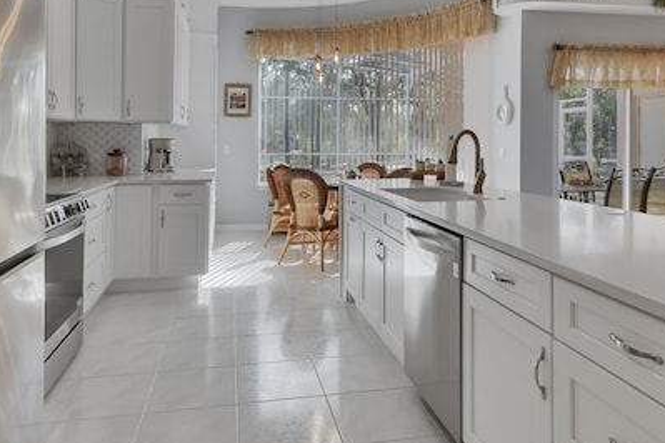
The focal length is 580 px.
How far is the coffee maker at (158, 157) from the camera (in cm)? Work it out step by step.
Opposite edges: (160, 137), (160, 173)
Real size ≈ 31.8 cm
Apparent size = 173 - 137 = 36 px
Depth = focal length · real size / apparent size = 580 · 31.8 / 36 = 512.3 cm
